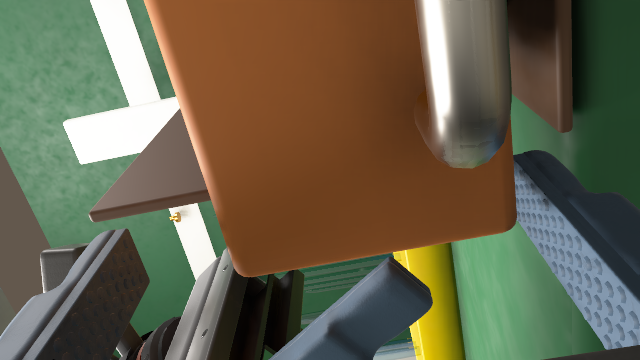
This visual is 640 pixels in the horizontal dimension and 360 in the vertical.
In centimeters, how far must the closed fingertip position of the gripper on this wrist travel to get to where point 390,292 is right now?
3.5

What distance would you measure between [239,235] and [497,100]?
0.222 ft

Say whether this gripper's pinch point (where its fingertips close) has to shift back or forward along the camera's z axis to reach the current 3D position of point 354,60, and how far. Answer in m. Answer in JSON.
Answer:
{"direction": "back", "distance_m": 0.051}

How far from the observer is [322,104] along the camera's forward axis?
0.346 feet

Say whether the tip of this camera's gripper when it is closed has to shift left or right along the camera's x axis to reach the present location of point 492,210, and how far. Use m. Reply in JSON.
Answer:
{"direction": "right", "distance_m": 0.038}

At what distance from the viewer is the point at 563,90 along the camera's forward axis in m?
0.201

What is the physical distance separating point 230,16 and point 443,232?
65mm

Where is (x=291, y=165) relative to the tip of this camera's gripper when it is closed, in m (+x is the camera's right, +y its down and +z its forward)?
(-0.006, -0.015, -0.041)

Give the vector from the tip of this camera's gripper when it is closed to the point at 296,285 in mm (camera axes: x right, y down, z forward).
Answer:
(-13, 47, 139)

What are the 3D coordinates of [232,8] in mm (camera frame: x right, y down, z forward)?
(-16, -32, 98)

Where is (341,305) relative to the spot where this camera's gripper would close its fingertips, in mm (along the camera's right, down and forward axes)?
(7, 30, 22)

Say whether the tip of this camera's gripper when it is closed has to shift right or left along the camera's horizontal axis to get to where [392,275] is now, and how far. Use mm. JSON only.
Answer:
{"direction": "right", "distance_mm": 23}

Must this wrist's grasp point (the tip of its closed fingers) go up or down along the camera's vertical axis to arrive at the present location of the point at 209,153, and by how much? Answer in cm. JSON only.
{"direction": "up", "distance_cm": 1.8}

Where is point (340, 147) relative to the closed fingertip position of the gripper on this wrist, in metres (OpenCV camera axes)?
(0.004, -0.019, -0.043)

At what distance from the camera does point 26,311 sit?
0.396 feet

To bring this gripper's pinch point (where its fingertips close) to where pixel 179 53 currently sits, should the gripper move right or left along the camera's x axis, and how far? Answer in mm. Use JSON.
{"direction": "left", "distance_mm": 27}

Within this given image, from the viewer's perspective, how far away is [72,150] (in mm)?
2334

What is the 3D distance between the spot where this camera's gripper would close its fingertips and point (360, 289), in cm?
3.3

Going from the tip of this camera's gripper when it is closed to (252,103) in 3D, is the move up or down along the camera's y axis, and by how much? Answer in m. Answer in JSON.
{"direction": "up", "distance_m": 0.028}
